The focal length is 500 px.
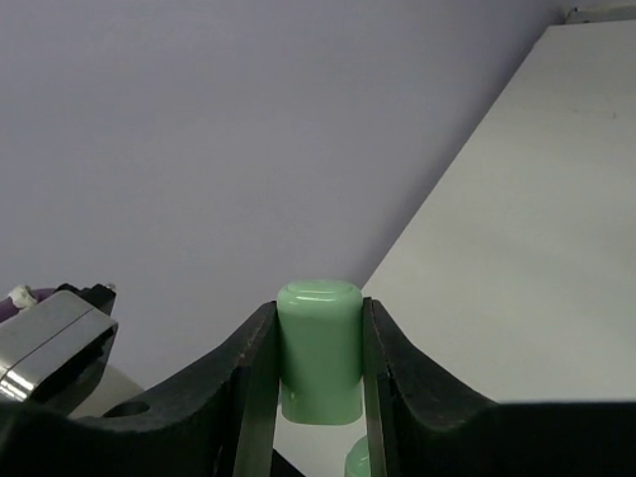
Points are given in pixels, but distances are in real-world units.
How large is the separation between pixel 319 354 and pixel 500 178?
522 millimetres

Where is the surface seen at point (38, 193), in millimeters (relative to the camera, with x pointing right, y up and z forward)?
(-276, 44, 507)

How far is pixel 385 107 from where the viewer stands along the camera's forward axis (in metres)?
0.63

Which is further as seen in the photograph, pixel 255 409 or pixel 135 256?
pixel 135 256

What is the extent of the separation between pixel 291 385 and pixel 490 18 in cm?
65.4

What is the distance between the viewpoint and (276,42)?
1.825 ft

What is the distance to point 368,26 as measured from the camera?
59.2cm

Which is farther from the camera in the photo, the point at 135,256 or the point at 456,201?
the point at 456,201

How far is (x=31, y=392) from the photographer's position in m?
0.15

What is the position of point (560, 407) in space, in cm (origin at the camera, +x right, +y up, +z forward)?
(1.7, -1.2, 3.3)

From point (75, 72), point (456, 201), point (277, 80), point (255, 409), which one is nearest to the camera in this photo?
point (255, 409)

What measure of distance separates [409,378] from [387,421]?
0.075 ft

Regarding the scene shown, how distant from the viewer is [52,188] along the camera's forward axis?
0.51 meters

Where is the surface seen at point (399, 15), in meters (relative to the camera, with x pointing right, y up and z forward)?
(0.098, 0.268, 0.603)

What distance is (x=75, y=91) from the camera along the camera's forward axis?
19.45 inches

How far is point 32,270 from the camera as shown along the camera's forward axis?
52.5 centimetres

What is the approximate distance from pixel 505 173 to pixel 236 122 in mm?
322

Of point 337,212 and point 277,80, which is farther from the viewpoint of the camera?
point 337,212

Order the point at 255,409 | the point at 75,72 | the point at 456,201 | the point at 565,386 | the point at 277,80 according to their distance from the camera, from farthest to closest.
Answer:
the point at 456,201 → the point at 277,80 → the point at 75,72 → the point at 565,386 → the point at 255,409

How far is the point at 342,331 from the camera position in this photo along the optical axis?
135mm

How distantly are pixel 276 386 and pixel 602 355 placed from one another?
0.37 metres

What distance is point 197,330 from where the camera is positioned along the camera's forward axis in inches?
24.39

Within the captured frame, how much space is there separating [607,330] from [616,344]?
0.048 ft
